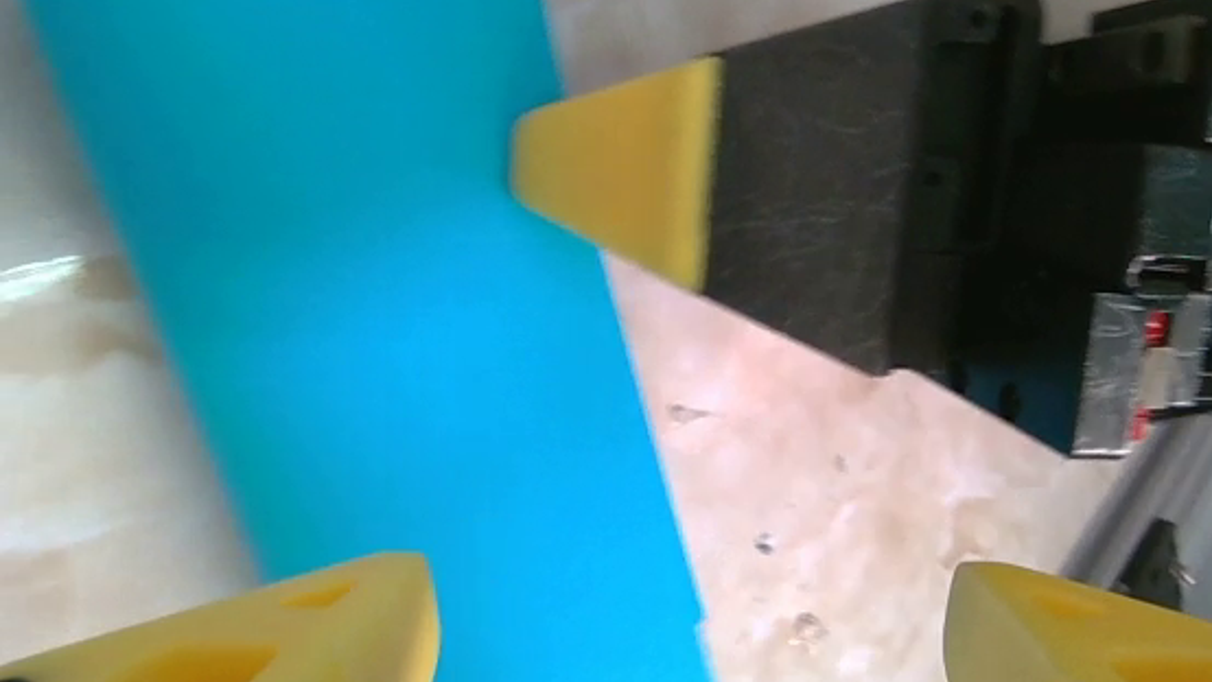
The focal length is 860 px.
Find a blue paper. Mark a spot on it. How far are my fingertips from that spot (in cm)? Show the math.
Where the fingertips would meet: at (693, 599), depth ~ 9.4 cm
Blue paper: at (294, 97), depth ~ 15.9 cm
Ahead = object depth - fingertip depth = 15.9 - 9.4 = 6.5 cm
Right of the fingertips ~ -7.4 cm
Down from the fingertips ~ -6.9 cm
Total distance = sqrt(ahead**2 + right**2 + down**2) = sqrt(6.5**2 + (-7.4)**2 + (-6.9)**2) = 12.0 cm
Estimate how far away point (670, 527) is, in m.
0.235
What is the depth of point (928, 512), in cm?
33.8
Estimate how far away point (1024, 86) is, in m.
0.127
